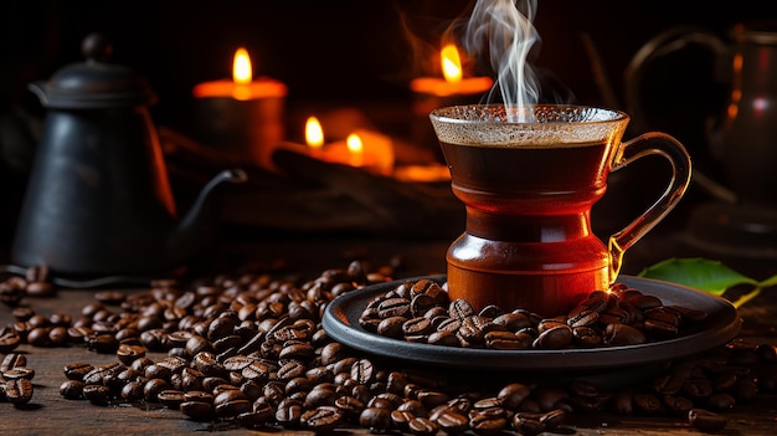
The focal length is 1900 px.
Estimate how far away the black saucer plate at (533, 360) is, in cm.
70.2
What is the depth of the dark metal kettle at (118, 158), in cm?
95.3
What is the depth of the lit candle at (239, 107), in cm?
117.8
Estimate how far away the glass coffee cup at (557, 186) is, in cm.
74.0
